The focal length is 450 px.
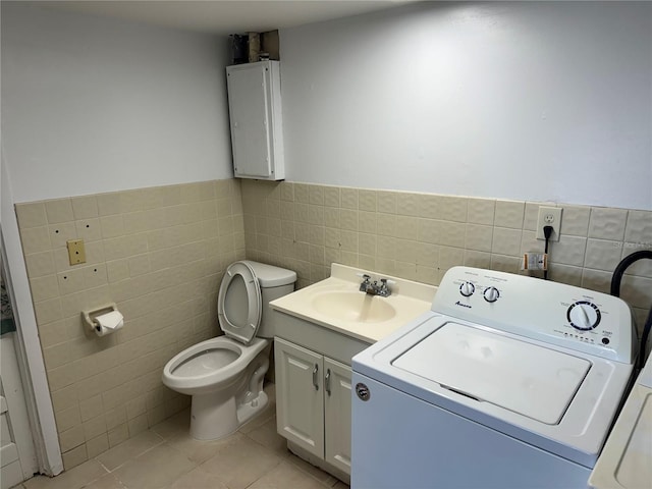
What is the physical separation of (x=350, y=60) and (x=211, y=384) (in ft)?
5.36

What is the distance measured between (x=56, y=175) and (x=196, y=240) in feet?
2.50

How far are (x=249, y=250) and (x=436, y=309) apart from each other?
139cm

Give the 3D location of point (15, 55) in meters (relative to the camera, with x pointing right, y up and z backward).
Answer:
(-1.20, 0.73, -1.73)

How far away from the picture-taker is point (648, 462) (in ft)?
2.77

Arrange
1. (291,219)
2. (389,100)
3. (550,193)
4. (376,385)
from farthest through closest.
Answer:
(291,219) > (389,100) > (550,193) > (376,385)

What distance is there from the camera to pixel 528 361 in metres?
1.32

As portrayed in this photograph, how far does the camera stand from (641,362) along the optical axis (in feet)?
4.55

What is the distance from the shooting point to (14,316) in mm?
1857

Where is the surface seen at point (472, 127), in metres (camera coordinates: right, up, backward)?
(0.57, 0.45, -1.73)

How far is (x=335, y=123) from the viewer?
2137mm

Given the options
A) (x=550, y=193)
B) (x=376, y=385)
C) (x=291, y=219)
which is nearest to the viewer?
(x=376, y=385)

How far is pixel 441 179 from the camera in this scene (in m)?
1.85

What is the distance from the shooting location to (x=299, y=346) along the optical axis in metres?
1.95

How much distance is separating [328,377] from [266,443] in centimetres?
68

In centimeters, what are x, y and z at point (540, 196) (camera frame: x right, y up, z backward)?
(78, 18, -162)

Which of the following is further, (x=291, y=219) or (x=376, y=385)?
(x=291, y=219)

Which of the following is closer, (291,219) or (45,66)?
(45,66)

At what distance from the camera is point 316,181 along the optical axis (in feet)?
7.52

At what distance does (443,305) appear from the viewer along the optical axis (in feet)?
5.45

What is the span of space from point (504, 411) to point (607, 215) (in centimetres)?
82

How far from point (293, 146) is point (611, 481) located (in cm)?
192
